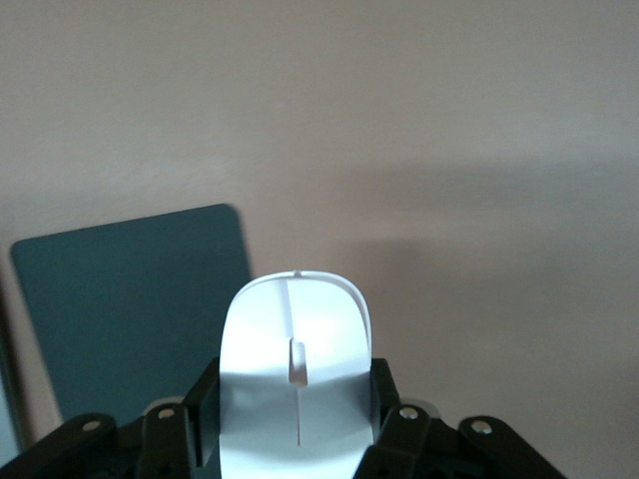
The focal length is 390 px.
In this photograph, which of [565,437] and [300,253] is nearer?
[300,253]

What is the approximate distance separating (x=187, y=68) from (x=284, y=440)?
0.222 meters

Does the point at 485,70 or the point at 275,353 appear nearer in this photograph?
the point at 275,353

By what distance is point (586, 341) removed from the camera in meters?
0.272

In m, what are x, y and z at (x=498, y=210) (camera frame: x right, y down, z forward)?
(0.118, -0.023, 0.258)

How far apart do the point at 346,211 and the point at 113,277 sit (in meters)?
0.167

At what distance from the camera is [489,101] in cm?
24.7

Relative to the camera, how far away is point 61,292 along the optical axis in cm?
26.8

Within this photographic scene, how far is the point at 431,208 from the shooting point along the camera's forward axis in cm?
25.8

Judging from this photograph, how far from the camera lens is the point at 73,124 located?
0.250m

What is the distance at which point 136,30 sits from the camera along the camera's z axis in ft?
0.789

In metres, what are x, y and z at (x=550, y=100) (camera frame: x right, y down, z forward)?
(0.146, -0.092, 0.246)

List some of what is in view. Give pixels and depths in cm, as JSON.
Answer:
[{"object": "mouse", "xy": [295, 384], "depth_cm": 14.6}]

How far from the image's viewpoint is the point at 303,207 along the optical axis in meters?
0.258

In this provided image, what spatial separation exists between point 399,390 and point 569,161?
195mm

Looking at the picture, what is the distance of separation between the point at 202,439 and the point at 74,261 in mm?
199

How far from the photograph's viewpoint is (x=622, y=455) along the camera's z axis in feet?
0.940

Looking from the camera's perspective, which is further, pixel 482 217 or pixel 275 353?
pixel 482 217
